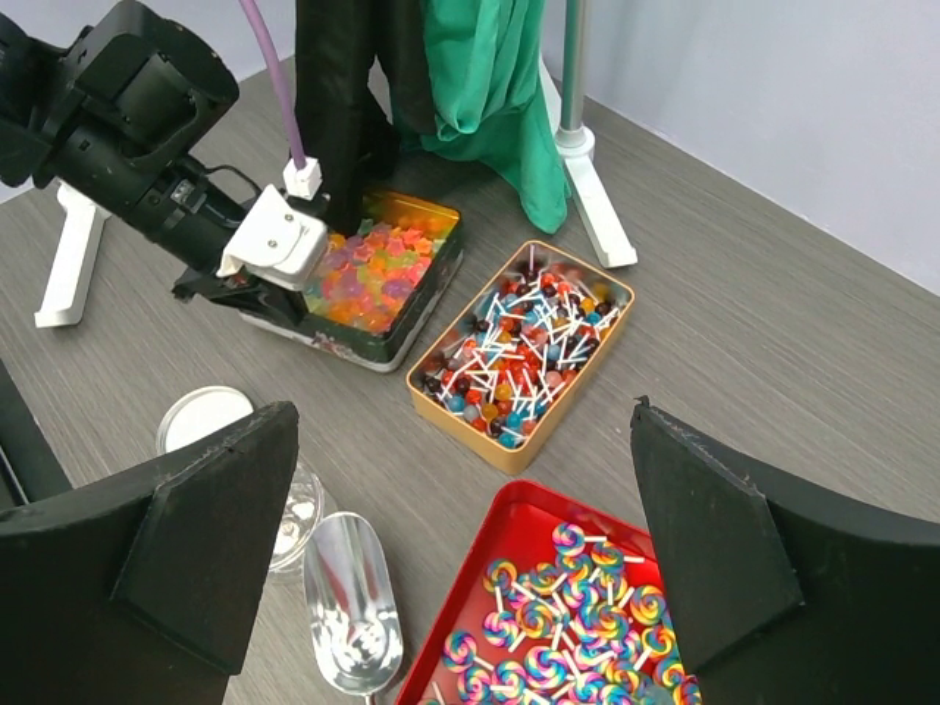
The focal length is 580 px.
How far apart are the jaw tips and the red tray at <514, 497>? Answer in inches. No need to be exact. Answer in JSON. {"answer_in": 12}
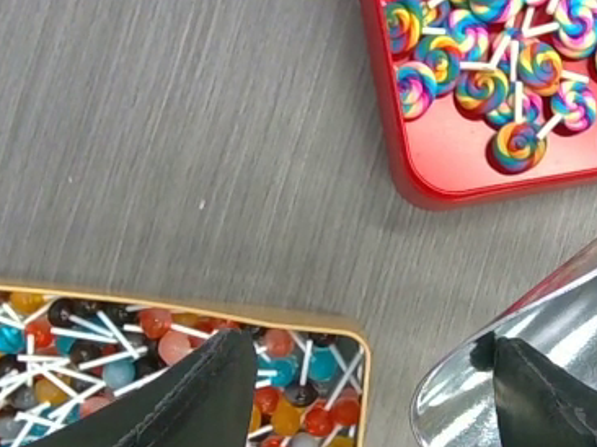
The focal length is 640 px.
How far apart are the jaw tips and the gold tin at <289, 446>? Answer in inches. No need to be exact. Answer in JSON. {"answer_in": 7}
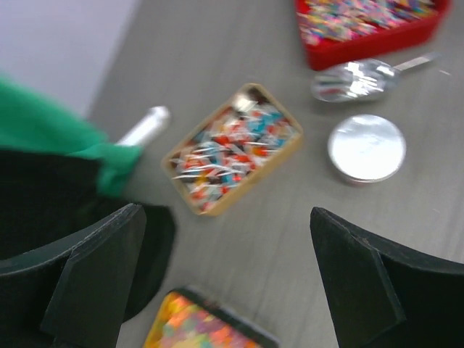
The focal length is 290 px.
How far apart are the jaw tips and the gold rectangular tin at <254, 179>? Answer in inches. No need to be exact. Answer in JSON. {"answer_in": 11}
